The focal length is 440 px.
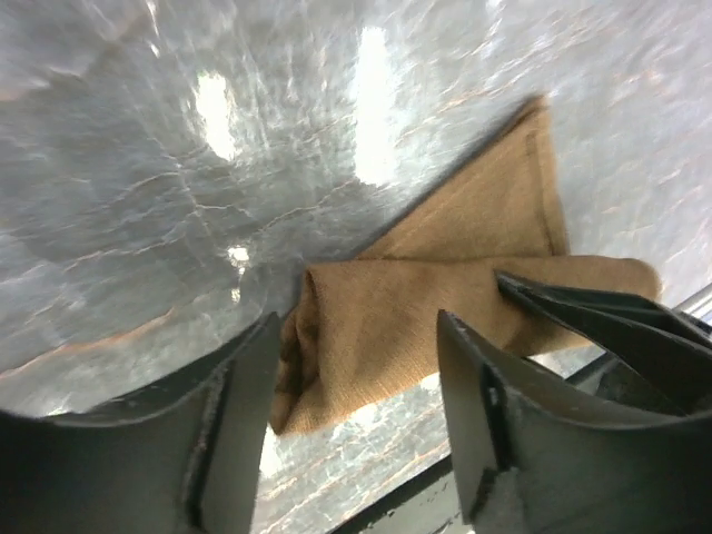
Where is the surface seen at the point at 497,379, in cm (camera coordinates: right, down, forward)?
(2.7, 2.2, 8.8)

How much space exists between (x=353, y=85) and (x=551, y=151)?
132 mm

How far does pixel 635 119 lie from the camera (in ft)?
0.893

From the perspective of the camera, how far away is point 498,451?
8.0 cm

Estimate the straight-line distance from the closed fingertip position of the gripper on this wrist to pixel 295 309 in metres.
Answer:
0.036

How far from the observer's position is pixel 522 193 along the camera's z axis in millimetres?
231

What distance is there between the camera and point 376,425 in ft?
0.809

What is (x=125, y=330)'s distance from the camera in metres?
0.140

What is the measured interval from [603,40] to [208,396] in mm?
249

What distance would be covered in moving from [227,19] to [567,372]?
386 mm

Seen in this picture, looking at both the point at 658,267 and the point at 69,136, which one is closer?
the point at 69,136

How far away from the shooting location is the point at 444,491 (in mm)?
338

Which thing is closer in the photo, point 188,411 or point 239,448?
point 188,411

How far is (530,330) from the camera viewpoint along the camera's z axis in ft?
0.750

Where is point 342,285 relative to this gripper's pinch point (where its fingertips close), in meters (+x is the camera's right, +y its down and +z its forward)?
(-0.006, -0.012, 0.021)

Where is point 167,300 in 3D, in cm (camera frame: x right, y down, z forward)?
(-6.5, 1.1, 14.4)

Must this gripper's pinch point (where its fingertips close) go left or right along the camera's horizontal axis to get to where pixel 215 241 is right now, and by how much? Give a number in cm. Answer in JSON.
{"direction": "left", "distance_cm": 4.7}

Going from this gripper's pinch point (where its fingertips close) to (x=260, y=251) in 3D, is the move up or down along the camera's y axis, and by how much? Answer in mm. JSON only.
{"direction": "up", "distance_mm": 25}

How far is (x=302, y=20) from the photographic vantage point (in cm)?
13.1

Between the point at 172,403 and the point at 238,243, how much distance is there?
0.082 metres

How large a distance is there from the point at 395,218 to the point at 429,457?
0.638ft

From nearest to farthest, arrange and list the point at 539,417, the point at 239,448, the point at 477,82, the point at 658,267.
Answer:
1. the point at 539,417
2. the point at 239,448
3. the point at 477,82
4. the point at 658,267

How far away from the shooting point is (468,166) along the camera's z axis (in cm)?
19.9

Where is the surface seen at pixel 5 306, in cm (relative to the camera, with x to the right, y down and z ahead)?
(-9.8, 1.0, 11.8)

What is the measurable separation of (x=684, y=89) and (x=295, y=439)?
335mm

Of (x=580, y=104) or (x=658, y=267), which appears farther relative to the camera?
(x=658, y=267)

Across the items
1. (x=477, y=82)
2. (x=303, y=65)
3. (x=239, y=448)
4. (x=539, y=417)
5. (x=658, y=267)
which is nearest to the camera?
(x=539, y=417)
